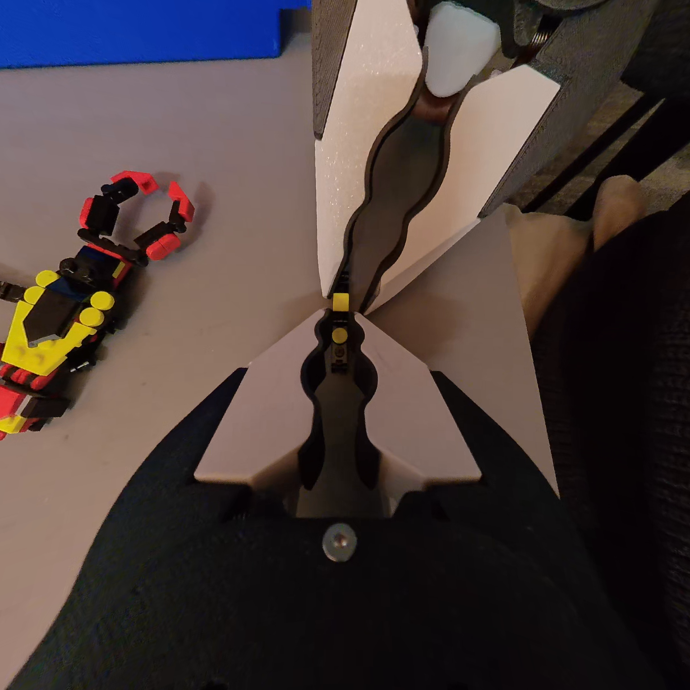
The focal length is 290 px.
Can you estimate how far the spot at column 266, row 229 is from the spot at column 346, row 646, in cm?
Approximately 16.6 centimeters.

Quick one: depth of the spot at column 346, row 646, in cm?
Approximately 4.0 centimeters.

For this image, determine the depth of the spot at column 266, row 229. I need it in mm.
Approximately 160 millimeters.

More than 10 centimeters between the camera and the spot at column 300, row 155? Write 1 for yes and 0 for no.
1

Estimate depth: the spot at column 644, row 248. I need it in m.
Approximately 0.174 meters.

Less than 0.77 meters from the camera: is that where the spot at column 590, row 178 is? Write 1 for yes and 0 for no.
0

